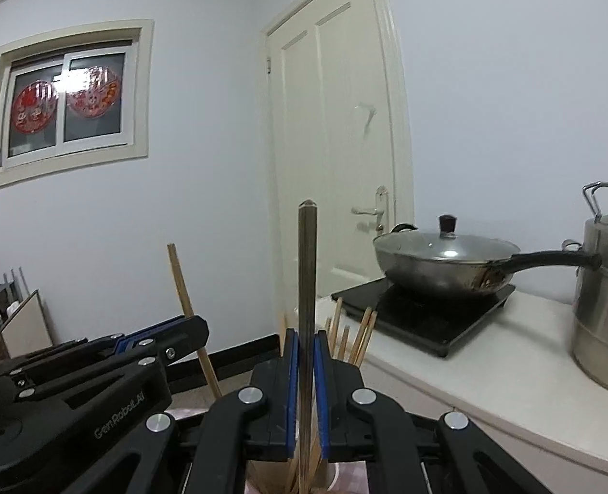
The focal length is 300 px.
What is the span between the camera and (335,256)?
1.291 metres

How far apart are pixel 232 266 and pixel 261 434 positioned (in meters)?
1.634

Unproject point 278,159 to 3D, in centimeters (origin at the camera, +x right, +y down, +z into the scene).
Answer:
(-13.4, -47.1, 155.5)

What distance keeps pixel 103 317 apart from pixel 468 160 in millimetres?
1721

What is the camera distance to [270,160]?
1613mm

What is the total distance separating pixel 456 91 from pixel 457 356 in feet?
2.323

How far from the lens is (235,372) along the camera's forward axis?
162.4cm

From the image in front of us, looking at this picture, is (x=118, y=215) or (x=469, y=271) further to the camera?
(x=118, y=215)

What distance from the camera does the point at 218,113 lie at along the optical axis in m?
1.477

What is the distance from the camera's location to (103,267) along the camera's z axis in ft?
4.144

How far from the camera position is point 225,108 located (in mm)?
1490

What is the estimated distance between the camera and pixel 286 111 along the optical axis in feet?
4.685

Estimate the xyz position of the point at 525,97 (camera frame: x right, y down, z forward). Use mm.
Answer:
(553, -387, 523)

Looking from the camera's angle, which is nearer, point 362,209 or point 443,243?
point 443,243

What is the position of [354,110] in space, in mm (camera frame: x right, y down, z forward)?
(191, -521, 1041)

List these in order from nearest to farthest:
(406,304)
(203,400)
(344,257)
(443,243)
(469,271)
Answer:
(469,271)
(406,304)
(443,243)
(344,257)
(203,400)

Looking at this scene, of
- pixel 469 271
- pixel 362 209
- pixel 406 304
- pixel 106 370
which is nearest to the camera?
pixel 106 370

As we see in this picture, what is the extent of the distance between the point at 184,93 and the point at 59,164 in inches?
29.86

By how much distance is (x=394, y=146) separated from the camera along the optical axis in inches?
35.94

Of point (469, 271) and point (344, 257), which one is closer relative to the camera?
point (469, 271)

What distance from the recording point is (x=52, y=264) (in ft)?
3.614

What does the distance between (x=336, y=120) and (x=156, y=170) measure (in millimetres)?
917

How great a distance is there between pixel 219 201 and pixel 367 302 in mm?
1212
